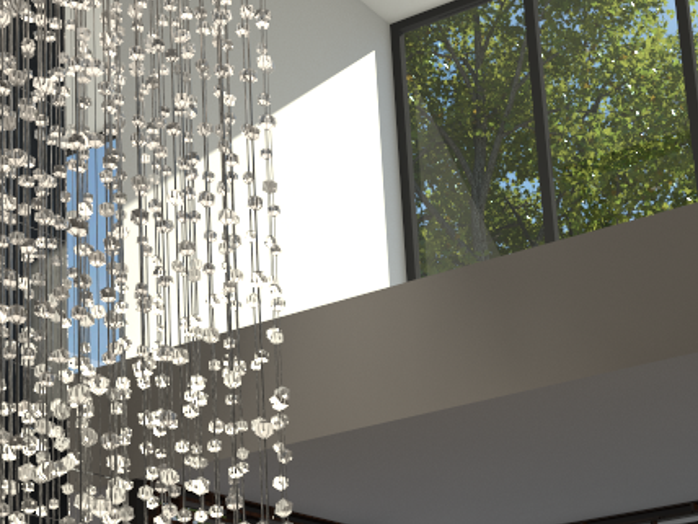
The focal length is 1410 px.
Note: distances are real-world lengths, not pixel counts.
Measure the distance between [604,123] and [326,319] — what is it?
2880mm

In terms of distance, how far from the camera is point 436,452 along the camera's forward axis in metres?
5.45

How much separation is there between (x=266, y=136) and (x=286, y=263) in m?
0.64

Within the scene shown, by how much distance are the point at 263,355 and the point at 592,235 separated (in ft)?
5.07

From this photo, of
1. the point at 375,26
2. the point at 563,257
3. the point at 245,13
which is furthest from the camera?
the point at 375,26

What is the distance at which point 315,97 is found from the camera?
764cm

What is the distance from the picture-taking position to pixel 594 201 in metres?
7.48

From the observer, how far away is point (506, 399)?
480cm

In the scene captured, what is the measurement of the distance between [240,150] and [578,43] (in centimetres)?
209

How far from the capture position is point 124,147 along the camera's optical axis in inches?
244

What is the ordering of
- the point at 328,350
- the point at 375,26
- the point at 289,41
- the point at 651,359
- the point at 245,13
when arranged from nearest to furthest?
the point at 245,13
the point at 651,359
the point at 328,350
the point at 289,41
the point at 375,26

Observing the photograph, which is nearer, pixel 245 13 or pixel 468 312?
pixel 245 13

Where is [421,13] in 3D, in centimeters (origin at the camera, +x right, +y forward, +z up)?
(44, 847, 141)

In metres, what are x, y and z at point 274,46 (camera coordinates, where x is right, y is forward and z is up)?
(-0.36, 7.42, 1.06)

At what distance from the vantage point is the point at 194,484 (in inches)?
145

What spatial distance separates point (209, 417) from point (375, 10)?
3.67m

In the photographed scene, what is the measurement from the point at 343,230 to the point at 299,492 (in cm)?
195

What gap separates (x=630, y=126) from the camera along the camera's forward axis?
295 inches

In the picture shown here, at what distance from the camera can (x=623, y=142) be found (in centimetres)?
748

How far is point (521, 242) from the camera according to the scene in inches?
302

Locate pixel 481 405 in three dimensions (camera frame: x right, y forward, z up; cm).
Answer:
(46, 486, -50)

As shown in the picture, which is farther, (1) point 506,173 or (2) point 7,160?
(1) point 506,173

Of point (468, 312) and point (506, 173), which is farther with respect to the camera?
point (506, 173)
